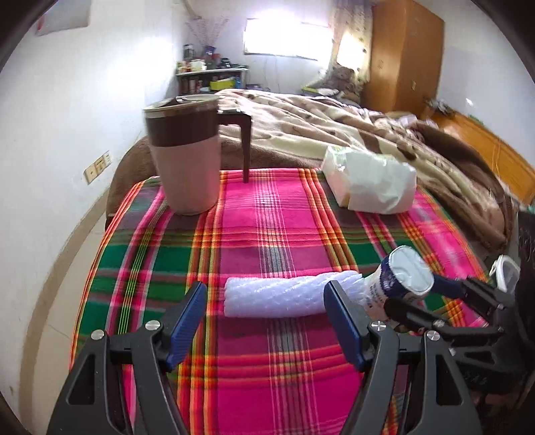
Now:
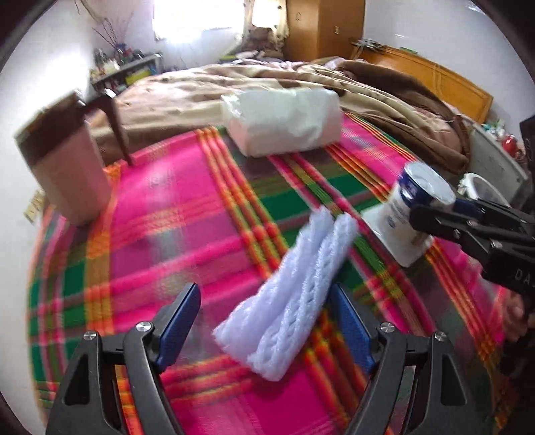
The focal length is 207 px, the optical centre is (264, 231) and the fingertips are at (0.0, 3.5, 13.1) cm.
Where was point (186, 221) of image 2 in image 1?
[290, 244]
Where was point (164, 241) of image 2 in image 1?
[271, 255]
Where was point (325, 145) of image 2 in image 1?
[398, 212]
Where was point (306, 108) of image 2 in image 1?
[392, 179]
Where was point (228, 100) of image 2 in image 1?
[334, 153]
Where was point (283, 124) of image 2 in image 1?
[374, 189]
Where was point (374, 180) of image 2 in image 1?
[427, 250]
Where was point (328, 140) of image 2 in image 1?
[402, 209]
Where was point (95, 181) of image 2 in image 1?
[212, 182]
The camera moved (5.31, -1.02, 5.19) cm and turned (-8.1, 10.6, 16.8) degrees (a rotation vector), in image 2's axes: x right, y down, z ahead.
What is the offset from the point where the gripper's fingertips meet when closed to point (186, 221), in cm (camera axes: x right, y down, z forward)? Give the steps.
Match in image 1: (290, 244)
Lens distortion: too large to triangulate
Depth ≈ 16.6 cm
Right of the camera ≈ -6.6 cm
Down from the camera ≈ -0.9 cm
From the fingertips = (right, down, depth) − fingertips = (-6.6, -0.9, 16.6) − (0.0, 3.5, 13.1) = (-6.6, -4.4, 3.5) cm
Would the fingertips close on that exact spot? no
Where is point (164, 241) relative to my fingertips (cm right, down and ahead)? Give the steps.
Match in image 1: (271, 255)
Lens distortion: too large to triangulate
Depth ≈ 15.2 cm
Right of the camera ≈ -8.0 cm
Down from the camera ≈ 0.8 cm
From the fingertips = (right, down, depth) − fingertips = (-8.0, 0.8, 15.2) − (0.0, 3.5, 13.1) = (-8.0, -2.7, 2.1) cm
Would the fingertips close on that exact spot? no
